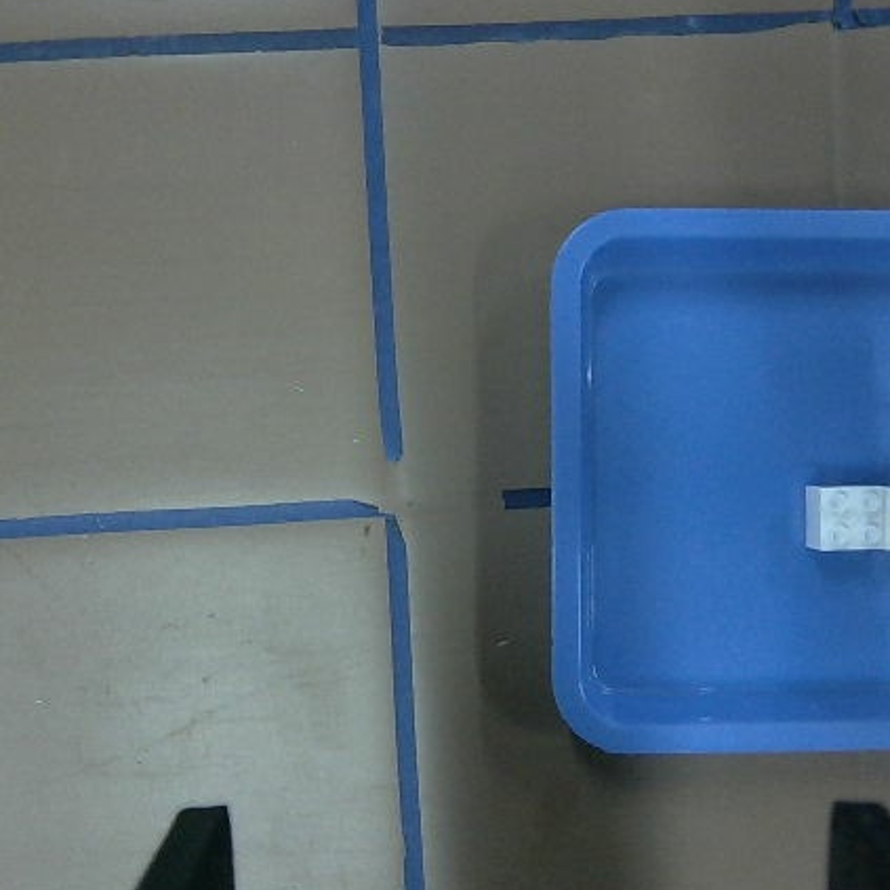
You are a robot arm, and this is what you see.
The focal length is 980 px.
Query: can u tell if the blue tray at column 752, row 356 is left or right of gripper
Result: right
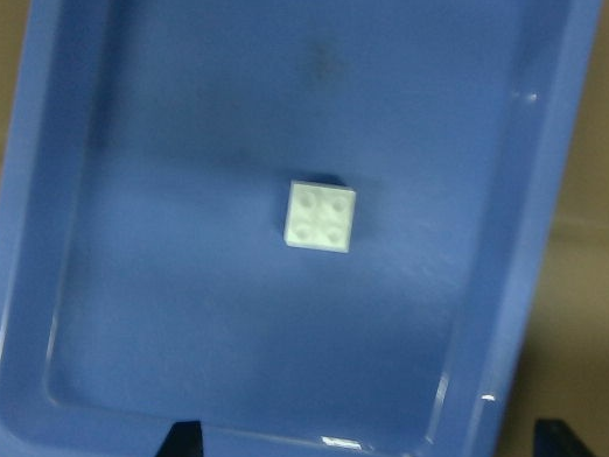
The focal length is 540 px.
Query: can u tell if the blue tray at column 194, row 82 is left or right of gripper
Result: left
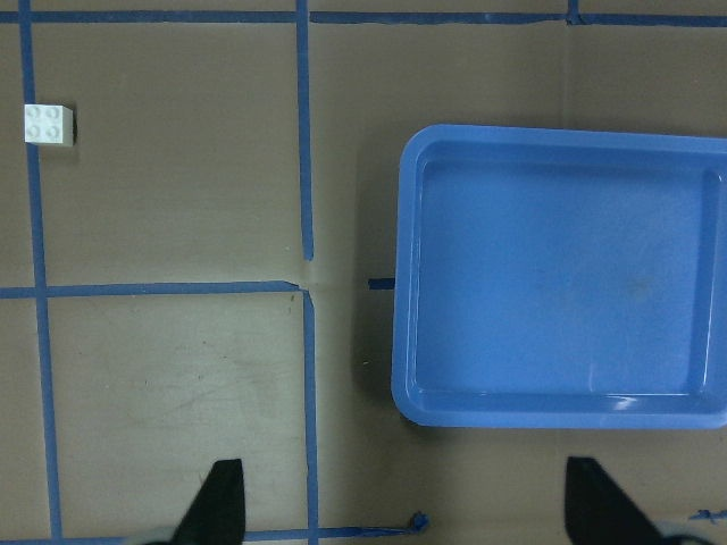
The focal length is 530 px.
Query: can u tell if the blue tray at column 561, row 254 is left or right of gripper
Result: right
